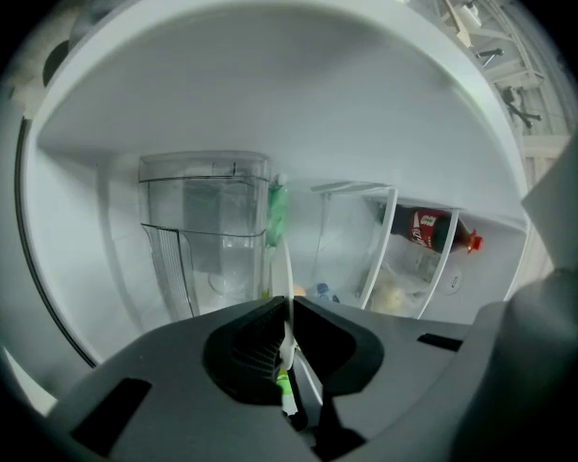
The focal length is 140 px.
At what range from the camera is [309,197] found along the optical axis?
0.424m

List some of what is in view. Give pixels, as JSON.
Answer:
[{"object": "plate", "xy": [283, 269]}]

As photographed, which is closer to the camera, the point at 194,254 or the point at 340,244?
the point at 194,254

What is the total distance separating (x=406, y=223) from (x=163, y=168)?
1.638ft

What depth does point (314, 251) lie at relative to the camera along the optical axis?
47.2 cm

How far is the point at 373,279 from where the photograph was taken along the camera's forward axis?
19.1 centimetres

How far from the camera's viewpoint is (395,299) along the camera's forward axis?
35.2cm

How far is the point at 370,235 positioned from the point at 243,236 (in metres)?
0.487

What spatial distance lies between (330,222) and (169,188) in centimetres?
42.6

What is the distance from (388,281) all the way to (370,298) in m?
0.093

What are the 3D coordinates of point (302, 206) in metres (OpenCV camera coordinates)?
(0.042, -0.075, 0.429)

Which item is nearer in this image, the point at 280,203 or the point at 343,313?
the point at 343,313

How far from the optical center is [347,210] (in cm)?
44.5

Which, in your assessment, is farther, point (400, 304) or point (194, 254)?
point (400, 304)

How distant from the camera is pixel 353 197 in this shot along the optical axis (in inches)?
17.06

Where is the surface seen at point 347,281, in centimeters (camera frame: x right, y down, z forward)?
(22.6, 19.8, 51.1)

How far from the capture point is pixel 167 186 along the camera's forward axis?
3.96 inches

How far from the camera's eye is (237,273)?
0.133 metres
